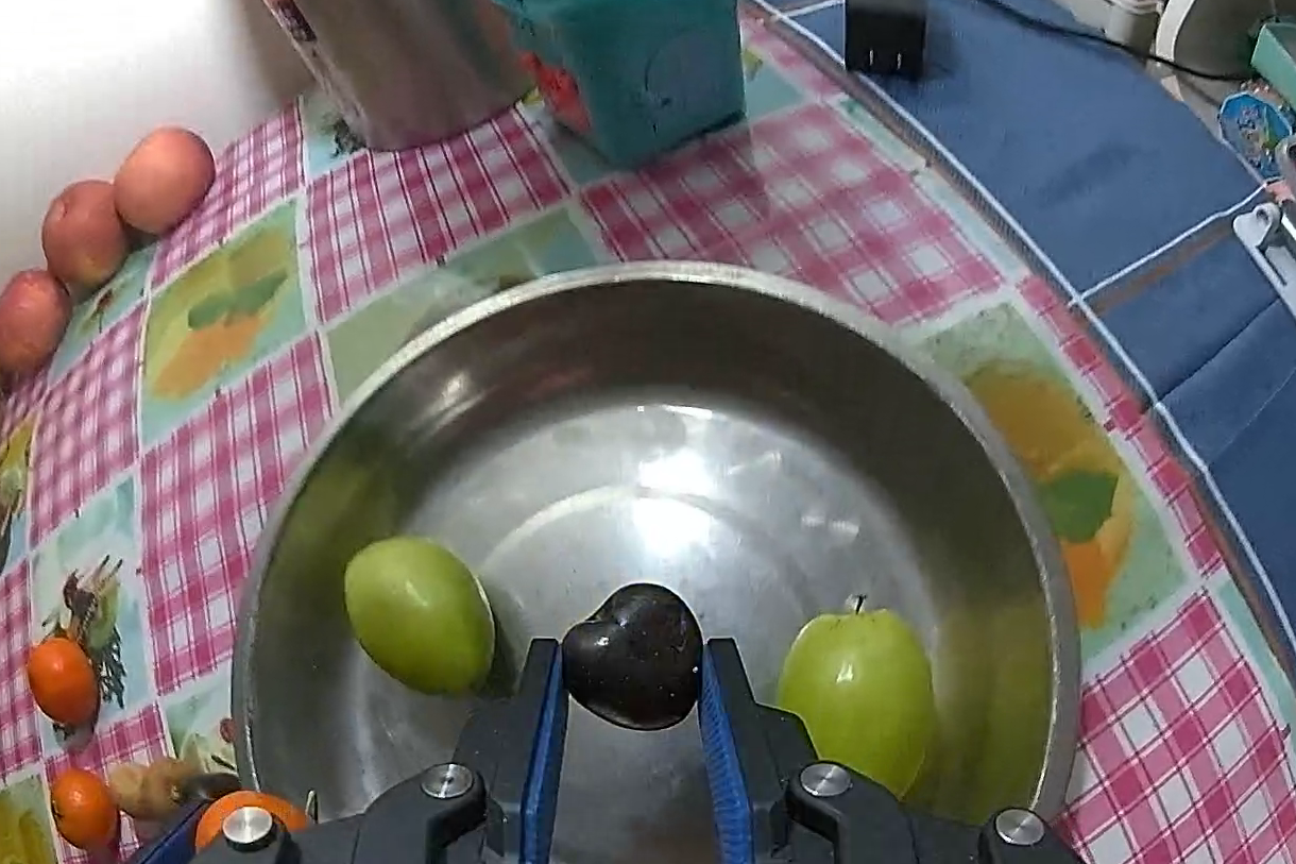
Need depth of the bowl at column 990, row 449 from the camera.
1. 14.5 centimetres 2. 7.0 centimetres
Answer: 1
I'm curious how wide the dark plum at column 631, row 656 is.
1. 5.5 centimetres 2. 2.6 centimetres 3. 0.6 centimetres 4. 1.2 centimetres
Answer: 2
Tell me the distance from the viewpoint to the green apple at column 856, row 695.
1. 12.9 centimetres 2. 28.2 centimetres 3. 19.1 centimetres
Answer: 1
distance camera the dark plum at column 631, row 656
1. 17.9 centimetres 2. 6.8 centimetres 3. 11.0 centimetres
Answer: 3
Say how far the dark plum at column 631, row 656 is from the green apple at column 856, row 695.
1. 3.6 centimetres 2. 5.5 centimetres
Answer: 2
